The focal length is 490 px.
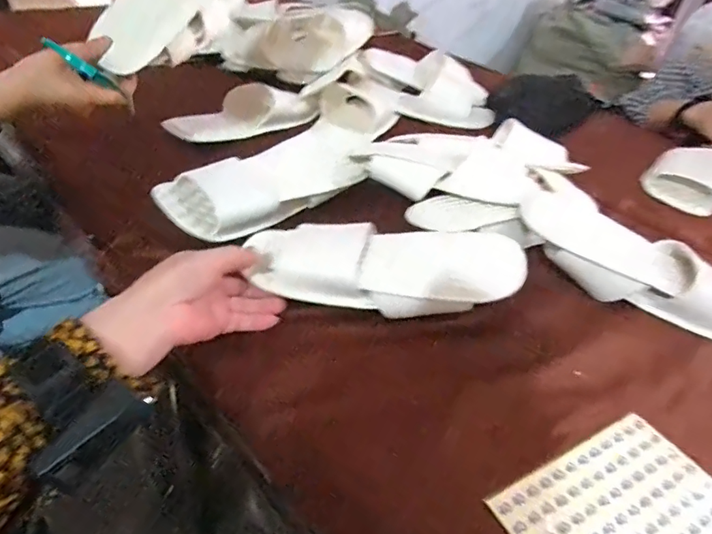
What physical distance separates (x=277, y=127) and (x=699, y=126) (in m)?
0.690

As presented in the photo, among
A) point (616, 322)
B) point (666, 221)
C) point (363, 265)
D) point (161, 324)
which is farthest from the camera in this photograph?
point (666, 221)

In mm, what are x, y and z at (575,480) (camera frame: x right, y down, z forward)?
(160, 158, 375)

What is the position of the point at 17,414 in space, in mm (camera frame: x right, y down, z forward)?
(-208, 91, 282)

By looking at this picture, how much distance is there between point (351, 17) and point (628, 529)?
0.925 m

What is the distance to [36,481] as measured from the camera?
29.0 cm

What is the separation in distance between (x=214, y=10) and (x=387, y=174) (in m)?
0.280

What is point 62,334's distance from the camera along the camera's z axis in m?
0.313

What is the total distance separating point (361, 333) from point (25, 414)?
0.273 metres

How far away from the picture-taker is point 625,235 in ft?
1.864

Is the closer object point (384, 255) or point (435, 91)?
point (384, 255)

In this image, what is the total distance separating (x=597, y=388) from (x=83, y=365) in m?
0.420

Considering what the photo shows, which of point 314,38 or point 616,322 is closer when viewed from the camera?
point 616,322

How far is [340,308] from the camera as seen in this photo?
457 mm

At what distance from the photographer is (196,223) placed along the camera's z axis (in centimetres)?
50.4

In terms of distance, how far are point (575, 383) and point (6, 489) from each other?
1.451 feet

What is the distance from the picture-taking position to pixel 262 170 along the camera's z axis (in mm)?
571

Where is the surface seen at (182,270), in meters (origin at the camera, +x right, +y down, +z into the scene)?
(-0.135, 0.003, 0.367)

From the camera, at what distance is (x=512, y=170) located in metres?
0.622

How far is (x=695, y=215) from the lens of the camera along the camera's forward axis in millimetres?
760

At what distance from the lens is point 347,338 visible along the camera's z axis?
0.455m

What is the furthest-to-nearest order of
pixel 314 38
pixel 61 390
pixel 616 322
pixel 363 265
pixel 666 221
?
pixel 314 38
pixel 666 221
pixel 616 322
pixel 363 265
pixel 61 390

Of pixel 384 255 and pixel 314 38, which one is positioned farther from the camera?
pixel 314 38
